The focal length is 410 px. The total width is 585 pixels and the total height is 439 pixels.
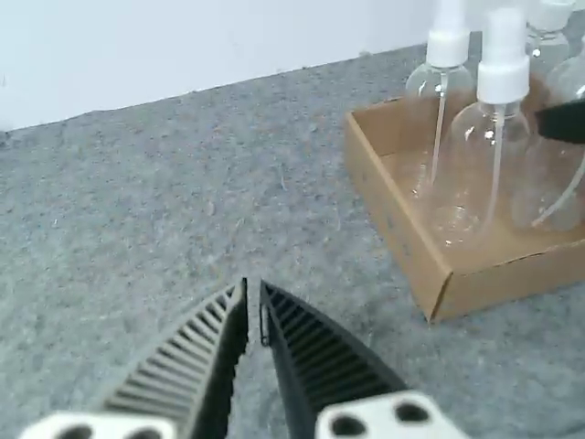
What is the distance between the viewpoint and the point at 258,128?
1.397ft

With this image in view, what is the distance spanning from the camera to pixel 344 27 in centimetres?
50.6

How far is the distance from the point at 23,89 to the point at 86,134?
0.366 ft

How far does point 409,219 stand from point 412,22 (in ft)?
1.203

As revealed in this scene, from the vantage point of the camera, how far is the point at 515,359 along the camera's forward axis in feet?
0.796

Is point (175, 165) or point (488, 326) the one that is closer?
point (488, 326)

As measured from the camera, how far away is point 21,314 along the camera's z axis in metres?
0.304

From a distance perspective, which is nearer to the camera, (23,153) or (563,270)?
(563,270)

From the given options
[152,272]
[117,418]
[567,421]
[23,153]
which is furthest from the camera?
[23,153]

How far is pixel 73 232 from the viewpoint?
13.83 inches

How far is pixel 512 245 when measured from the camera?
0.302 metres

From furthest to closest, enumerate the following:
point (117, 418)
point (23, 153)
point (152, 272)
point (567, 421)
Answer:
point (23, 153) > point (152, 272) > point (567, 421) > point (117, 418)

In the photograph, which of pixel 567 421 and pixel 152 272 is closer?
pixel 567 421

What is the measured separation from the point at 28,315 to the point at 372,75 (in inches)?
15.96

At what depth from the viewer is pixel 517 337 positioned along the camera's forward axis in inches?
9.87

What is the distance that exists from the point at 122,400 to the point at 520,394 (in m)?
0.228

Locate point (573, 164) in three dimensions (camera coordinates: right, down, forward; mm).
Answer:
(179, -37, 263)

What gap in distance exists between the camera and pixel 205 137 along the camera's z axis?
42.4 cm

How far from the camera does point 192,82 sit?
512mm

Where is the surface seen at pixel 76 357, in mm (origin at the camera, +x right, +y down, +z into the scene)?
(-144, 90, 277)

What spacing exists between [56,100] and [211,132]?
0.695ft

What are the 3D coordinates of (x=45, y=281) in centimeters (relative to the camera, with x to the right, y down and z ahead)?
(-19.1, 4.6, 32.2)

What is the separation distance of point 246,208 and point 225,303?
9.33 inches
